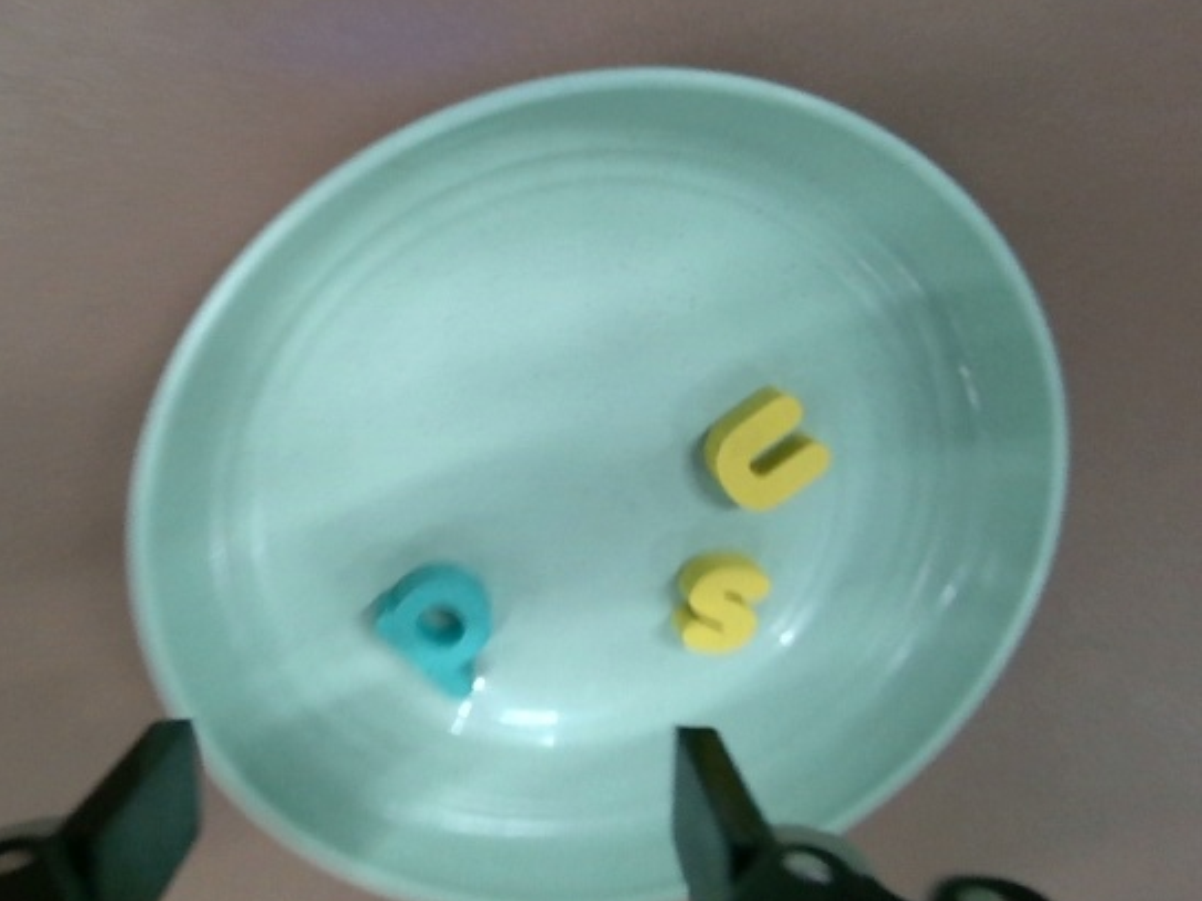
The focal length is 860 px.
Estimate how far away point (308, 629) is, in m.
0.200
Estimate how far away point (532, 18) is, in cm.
16.3
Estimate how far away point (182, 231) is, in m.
0.171
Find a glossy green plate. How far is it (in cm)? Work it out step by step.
Location: (472, 357)
Opposite edges: (160, 683), (1030, 297)
Apparent span = sqrt((1030 - 160)^2 + (683 - 297)^2) = 952 px
Real span: about 19.1 cm
Depth = focal length * real span / apparent span = 860 * 19.1 / 952 = 17.3 cm
